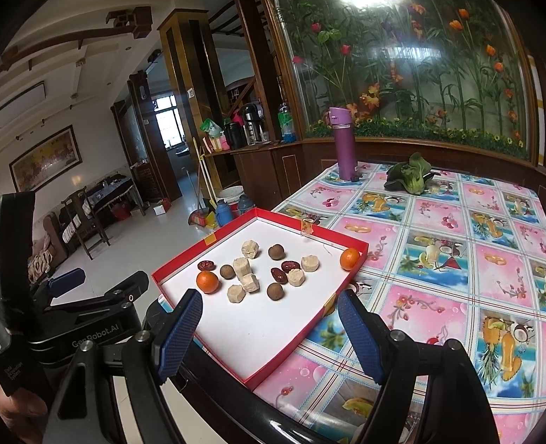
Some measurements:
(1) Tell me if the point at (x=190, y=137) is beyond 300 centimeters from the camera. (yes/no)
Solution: no
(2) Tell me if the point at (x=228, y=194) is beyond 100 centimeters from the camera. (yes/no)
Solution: yes
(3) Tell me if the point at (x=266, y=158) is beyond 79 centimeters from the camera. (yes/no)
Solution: yes
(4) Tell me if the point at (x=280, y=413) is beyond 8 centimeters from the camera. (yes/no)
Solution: yes
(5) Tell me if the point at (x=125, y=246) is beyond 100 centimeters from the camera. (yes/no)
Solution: yes
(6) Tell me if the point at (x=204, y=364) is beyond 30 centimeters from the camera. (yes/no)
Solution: no
